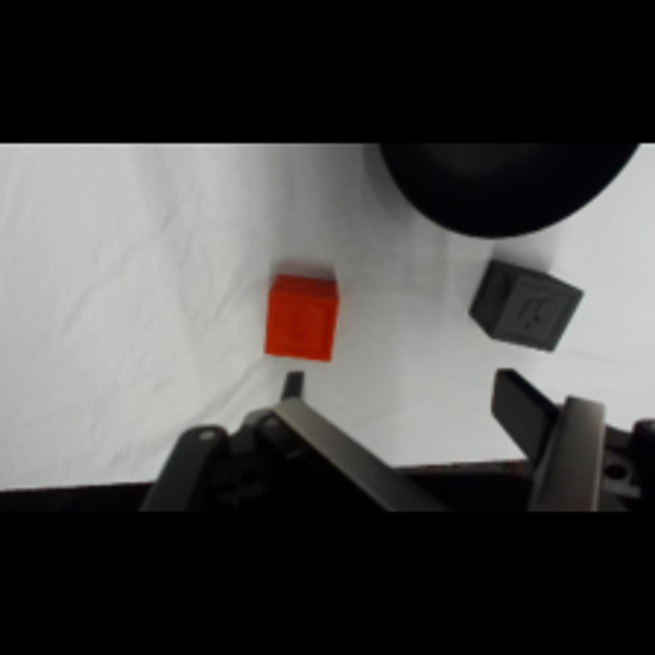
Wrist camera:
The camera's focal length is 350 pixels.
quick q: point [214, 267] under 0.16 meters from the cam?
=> no
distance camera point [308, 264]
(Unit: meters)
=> 0.317 meters
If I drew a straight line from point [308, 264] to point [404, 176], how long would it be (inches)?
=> 4.3 inches
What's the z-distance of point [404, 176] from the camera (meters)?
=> 0.260 meters
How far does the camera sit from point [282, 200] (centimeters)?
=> 29.7 centimeters
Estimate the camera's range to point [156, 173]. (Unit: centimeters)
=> 28.9 centimeters
